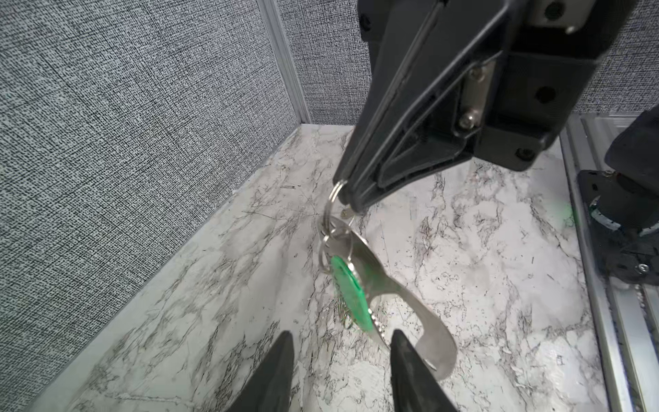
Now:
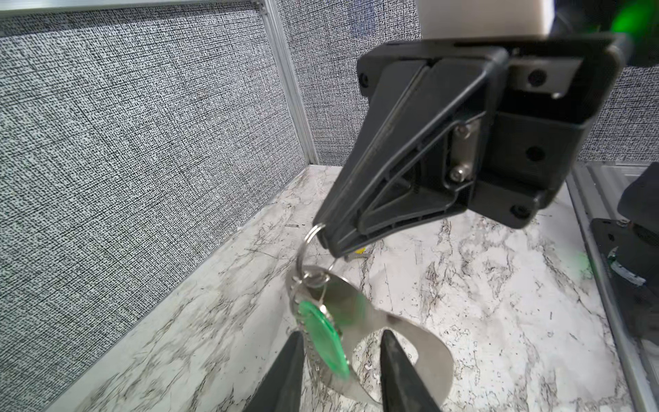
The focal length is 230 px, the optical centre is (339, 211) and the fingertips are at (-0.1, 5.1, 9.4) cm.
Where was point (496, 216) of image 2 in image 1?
[500, 161]
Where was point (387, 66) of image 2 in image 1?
[396, 3]
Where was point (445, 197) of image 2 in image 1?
[453, 146]
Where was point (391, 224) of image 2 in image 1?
[404, 176]
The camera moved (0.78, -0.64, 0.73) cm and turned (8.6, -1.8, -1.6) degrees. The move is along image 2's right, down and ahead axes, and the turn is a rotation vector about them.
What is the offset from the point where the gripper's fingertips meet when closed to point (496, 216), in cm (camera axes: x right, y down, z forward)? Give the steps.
Same point in image 1: (500, 161)
Lens distortion: small, but non-square pixels can throw off triangulation
Depth by eye: about 11.4 cm
Right of the camera = (x - centre x) * depth / focal length = (496 - 339) * 11.4 / 230 = 7.8 cm
Down from the camera = (y - centre y) * depth / focal length = (216 - 211) * 11.4 / 230 = 0.2 cm
From the fingertips = (right, down, depth) - fingertips = (7.8, 0.2, 11.4) - (-0.1, 5.1, 9.4) = (7.9, -4.9, 2.0) cm
Between the fingers? no
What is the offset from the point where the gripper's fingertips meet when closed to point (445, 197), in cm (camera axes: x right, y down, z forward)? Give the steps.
Same point in image 1: (453, 146)
Lens distortion: small, but non-square pixels can throw off triangulation
Depth by eye: about 11.2 cm
Right of the camera = (x - centre x) * depth / focal length = (445 - 339) * 11.2 / 230 = 5.2 cm
Down from the camera = (y - centre y) * depth / focal length = (197 - 211) * 11.2 / 230 = -0.7 cm
From the fingertips = (right, down, depth) - fingertips = (5.2, -0.7, 11.2) - (-0.1, 5.1, 9.4) = (5.3, -5.8, 1.8) cm
Between the fingers? no
